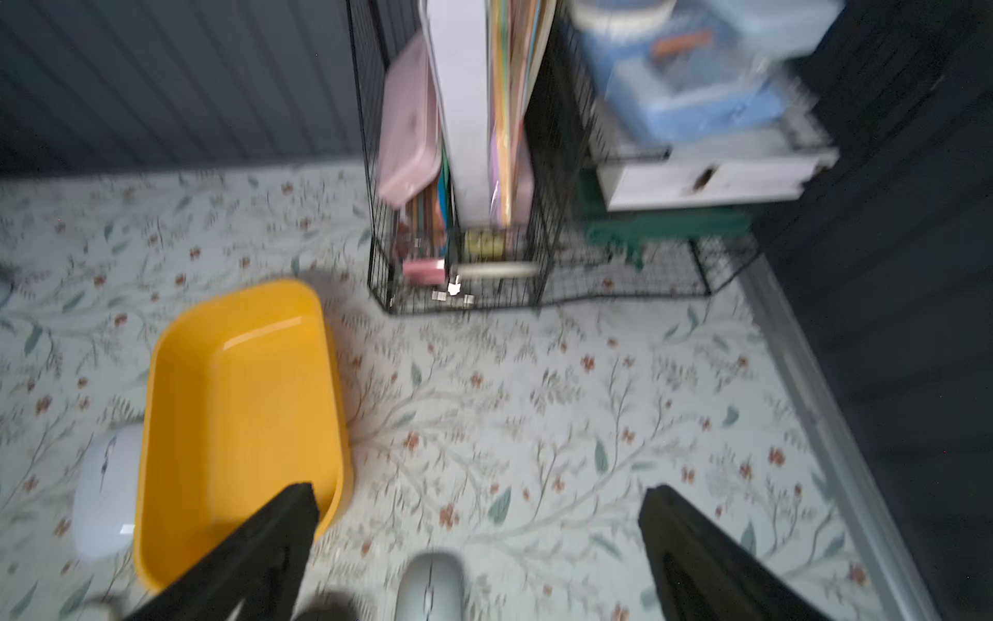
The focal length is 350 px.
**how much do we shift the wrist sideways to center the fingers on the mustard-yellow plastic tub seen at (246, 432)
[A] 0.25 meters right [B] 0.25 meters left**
B

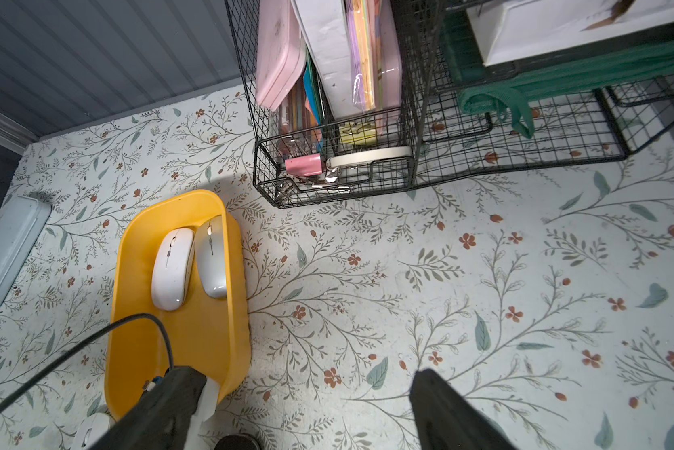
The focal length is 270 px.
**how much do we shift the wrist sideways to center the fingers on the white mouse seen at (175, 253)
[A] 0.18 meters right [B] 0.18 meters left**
B

